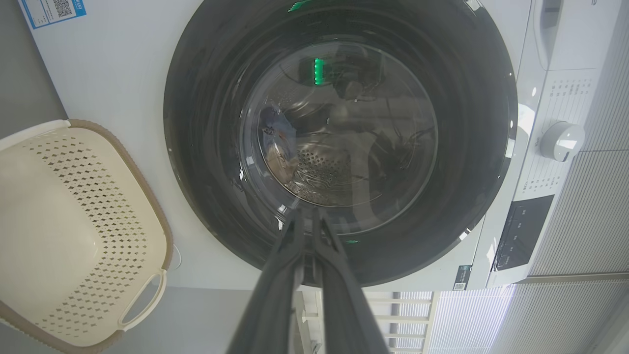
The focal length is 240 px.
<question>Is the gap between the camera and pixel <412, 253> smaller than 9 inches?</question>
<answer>no</answer>
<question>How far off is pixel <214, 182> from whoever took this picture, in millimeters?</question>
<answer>356 millimeters</answer>
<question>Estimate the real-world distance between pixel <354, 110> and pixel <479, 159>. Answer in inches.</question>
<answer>6.9 inches</answer>
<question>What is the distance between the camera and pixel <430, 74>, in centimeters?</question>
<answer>29.6 centimeters</answer>
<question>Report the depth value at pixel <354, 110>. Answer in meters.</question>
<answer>0.346 meters</answer>
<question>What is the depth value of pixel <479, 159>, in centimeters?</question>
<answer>30.3 centimeters</answer>
